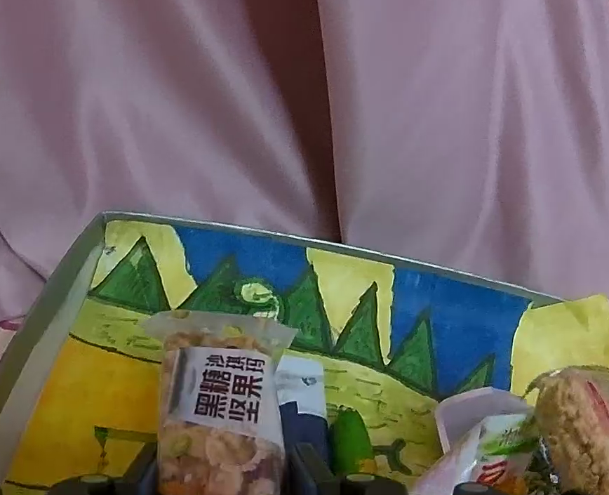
farther one between the surface at (442, 208) and the surface at (189, 71)	the surface at (442, 208)
the surface at (44, 199) → the surface at (318, 236) length	173 mm
estimated depth of the surface at (195, 35)	272 mm
depth to the surface at (44, 199)	280 mm
depth at the surface at (318, 236)	337 mm
extra camera distance the surface at (383, 185) compared to the surface at (86, 234)	53 mm
the surface at (86, 234) / the surface at (189, 71) distance	110 mm
